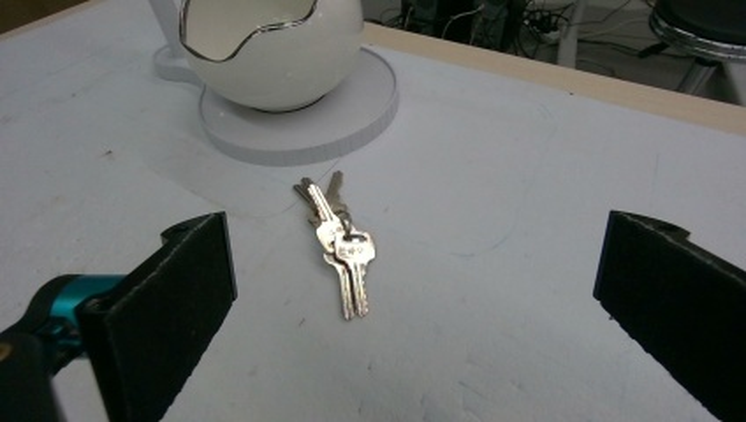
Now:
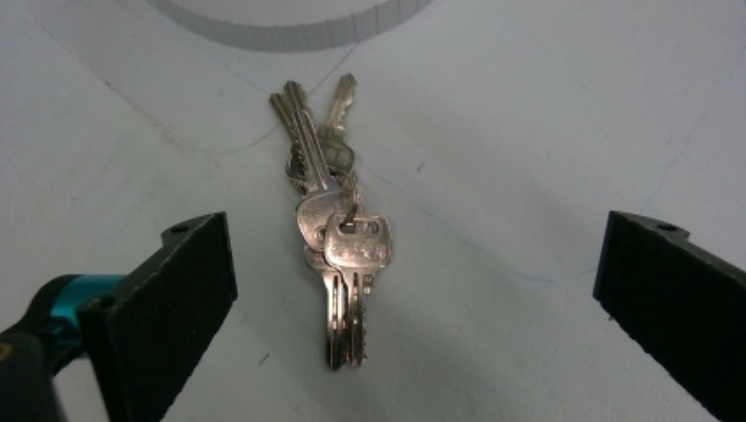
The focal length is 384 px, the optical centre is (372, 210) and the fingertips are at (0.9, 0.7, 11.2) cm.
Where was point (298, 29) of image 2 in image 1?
[307, 150]
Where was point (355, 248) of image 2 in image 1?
[353, 248]
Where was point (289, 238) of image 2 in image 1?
[311, 254]
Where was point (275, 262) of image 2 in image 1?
[304, 269]
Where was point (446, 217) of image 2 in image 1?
[405, 231]
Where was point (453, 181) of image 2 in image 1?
[406, 214]
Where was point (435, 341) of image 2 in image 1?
[410, 296]
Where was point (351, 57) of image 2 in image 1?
[338, 163]
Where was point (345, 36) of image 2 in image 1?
[334, 153]
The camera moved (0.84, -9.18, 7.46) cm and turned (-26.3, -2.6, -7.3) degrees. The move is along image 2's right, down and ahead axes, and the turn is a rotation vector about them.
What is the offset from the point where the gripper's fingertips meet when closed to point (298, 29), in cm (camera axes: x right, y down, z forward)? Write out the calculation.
In image 1: (307, 150)
Lens distortion: small
Without the rotation = (307, 150) rotated by (26.3, 2.6, 7.3) degrees = (336, -68)
Shift in y = -68 − 29 = -97 px
Pixels from centre = -68 − 210 = -278 px
Depth = (focal length × move down − pixels from centre × move ahead) ÷ shift = (384 × (-9.18) − (-278) × 7.46) ÷ (-97) = (-3525.12 − (-2073.88)) ÷ (-97) = -1451.24 ÷ (-97) = 15.0 cm
Right of the camera = (x − centre x) × depth ÷ focal length = (298 − 372) × 15.0 ÷ 384 = -2.9 cm
Down from the camera = (y − centre y) × depth ÷ focal length = (29 − 210) × 15.0 ÷ 384 = -7.1 cm
From the fingertips = (right, down, depth) − fingertips = (-2.9, -7.1, 15.0) − (0.9, 0.7, 11.2) = (-3.8, -7.8, 3.8) cm
Between the fingers? no
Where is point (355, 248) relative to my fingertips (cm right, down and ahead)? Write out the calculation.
In image 1: (353, 248)
Lens distortion: small
Without the rotation = (353, 248) rotated by (26.3, 2.6, 7.3) degrees = (377, 64)
Shift in y = 64 − 248 = -184 px
Pixels from centre = 64 − 210 = -146 px
Depth = (focal length × move down − pixels from centre × move ahead) ÷ shift = (384 × (-9.18) − (-146) × 7.46) ÷ (-184) = (-3525.12 − (-1089.16)) ÷ (-184) = -2435.96 ÷ (-184) = 13.2 cm
Right of the camera = (x − centre x) × depth ÷ focal length = (355 − 372) × 13.2 ÷ 384 = -0.6 cm
Down from the camera = (y − centre y) × depth ÷ focal length = (248 − 210) × 13.2 ÷ 384 = 1.3 cm
From the fingertips = (right, down, depth) − fingertips = (-0.6, 1.3, 13.2) − (0.9, 0.7, 11.2) = (-1.5, 0.6, 2.0) cm
Between the fingers? no
